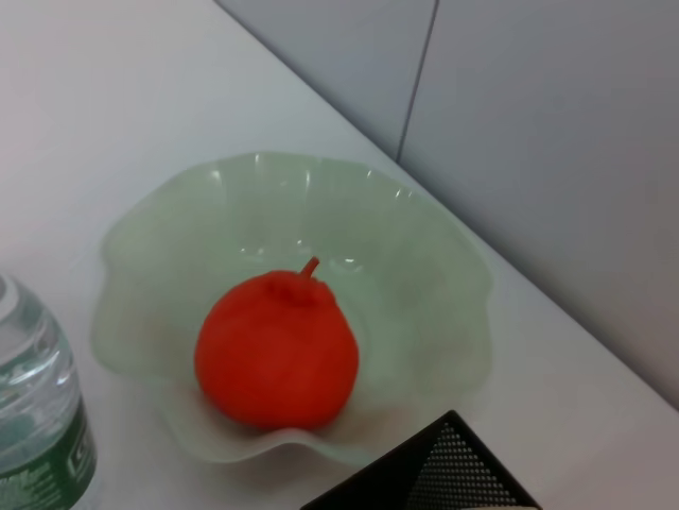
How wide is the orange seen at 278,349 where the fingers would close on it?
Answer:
3.1 inches
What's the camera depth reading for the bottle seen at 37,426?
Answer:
8.9 inches
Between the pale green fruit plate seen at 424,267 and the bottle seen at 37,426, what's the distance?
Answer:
9.2 inches
